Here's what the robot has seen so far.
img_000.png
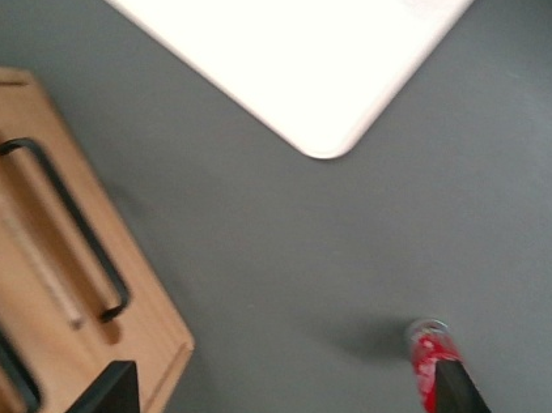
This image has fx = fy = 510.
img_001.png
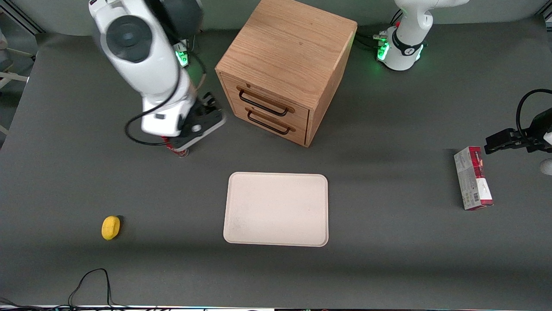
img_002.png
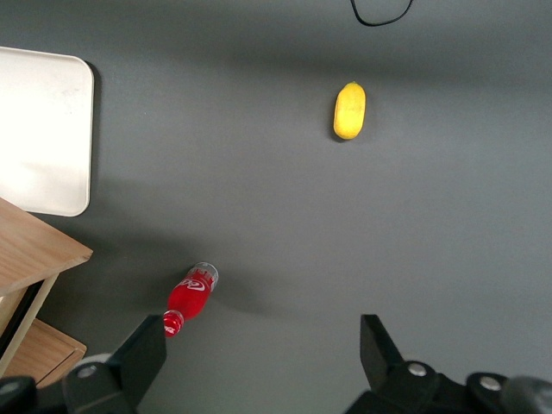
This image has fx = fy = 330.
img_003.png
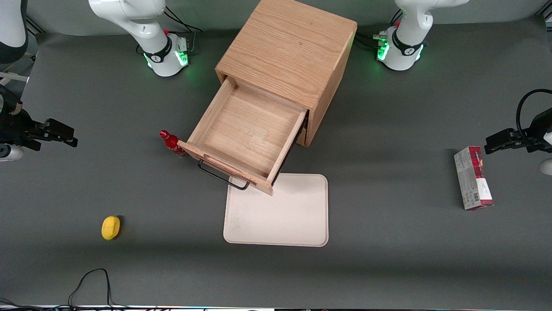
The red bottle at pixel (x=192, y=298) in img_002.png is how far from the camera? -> 47.7cm or so.
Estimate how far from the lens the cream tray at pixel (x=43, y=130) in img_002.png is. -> The cream tray at pixel (x=43, y=130) in img_002.png sits about 56.6cm away.
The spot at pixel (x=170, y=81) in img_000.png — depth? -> 52.0cm from the camera.
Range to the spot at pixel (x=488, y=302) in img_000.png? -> The spot at pixel (x=488, y=302) in img_000.png sits about 54.8cm away.
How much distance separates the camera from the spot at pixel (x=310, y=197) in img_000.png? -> 53.7cm, roughly.
